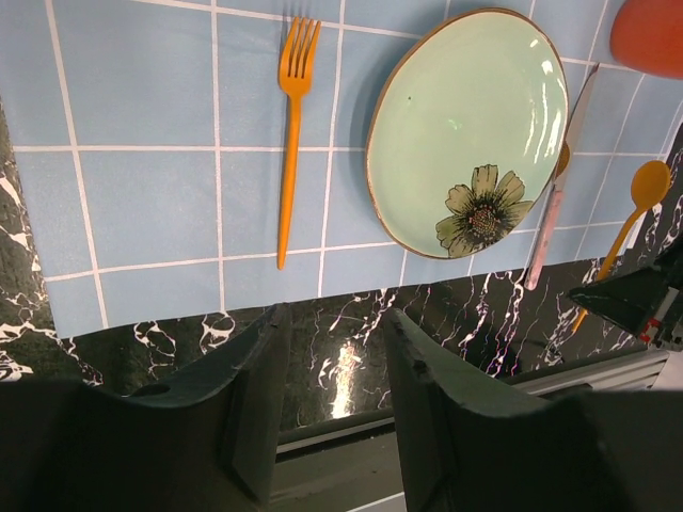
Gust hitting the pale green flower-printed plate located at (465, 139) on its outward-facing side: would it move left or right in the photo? Left.
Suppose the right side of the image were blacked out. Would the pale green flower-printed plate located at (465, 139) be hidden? Yes.
